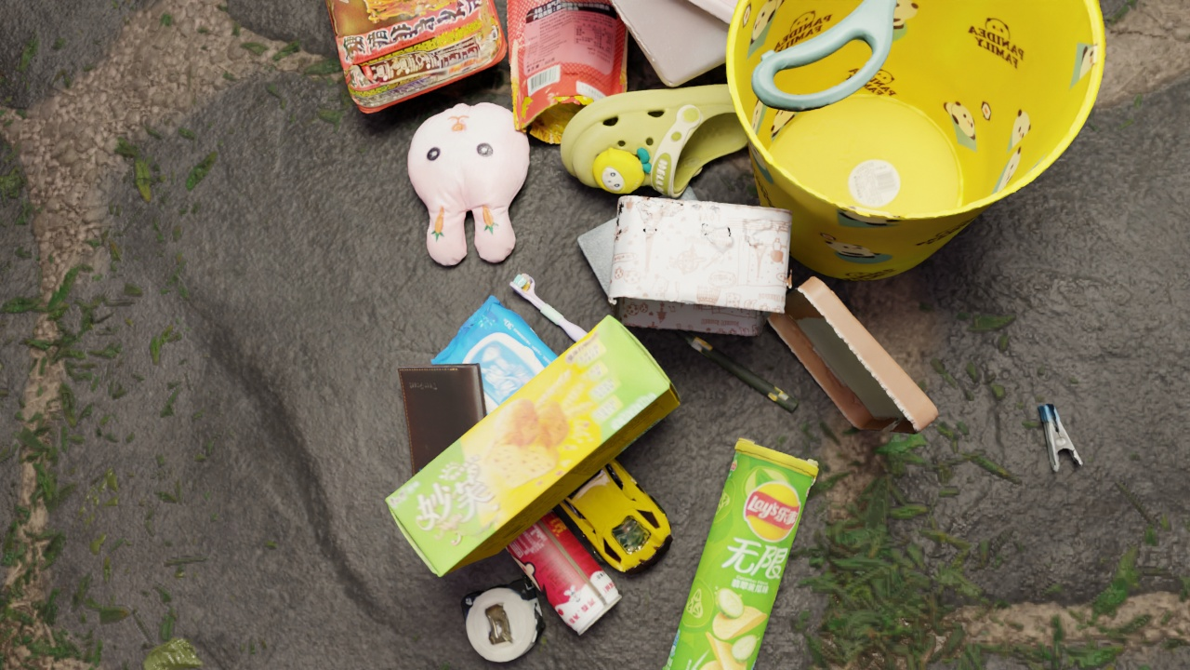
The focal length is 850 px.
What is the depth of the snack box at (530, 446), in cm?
65.3
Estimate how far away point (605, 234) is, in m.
0.785
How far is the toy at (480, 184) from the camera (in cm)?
83.4
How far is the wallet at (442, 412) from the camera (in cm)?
77.7
